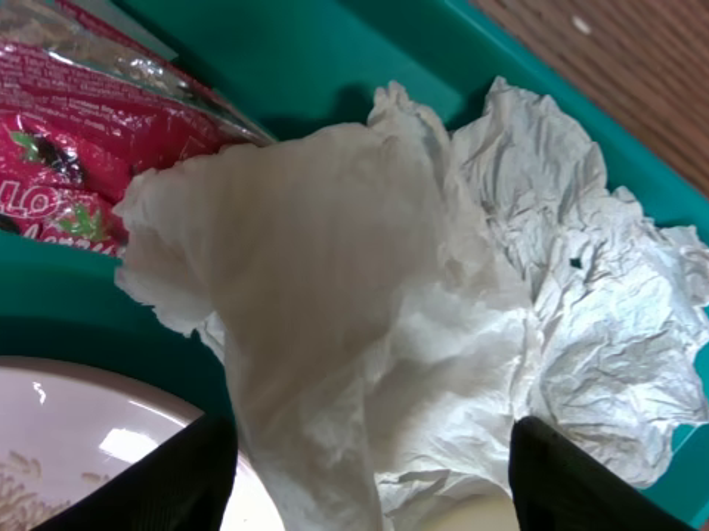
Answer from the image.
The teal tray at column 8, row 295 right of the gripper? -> No.
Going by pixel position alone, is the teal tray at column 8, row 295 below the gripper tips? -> No.
